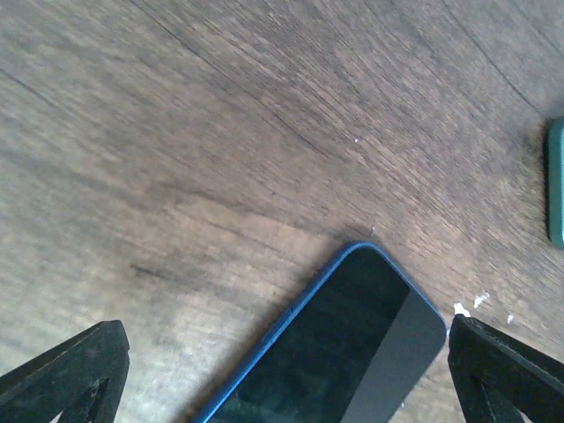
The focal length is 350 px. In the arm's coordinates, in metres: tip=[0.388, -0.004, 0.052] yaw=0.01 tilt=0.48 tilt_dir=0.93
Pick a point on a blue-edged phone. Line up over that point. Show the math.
Blue-edged phone: at (352, 353)
Where the gripper would land: (253, 295)
Error right in the image ≈ 0.041 m
Error up in the image ≈ -0.027 m
Image right, in the arm's axes = (cos(yaw), sin(yaw)) = (cos(0.01), sin(0.01)) = (1.000, 0.010)
Image up, in the arm's axes = (-sin(yaw), cos(yaw)) = (-0.010, 1.000)
Move = error right × image right + error up × image up = 0.041 × (1.000, 0.010) + (-0.027) × (-0.010, 1.000) = (0.041, -0.027) m
Goal = tip + move = (0.388, -0.004) + (0.041, -0.027) = (0.429, -0.031) m
Distance to move = √(0.041² + (-0.027)²) = 0.049 m
Lined up to begin with (within 0.02 m)? 0.049 ≥ 0.02, so no
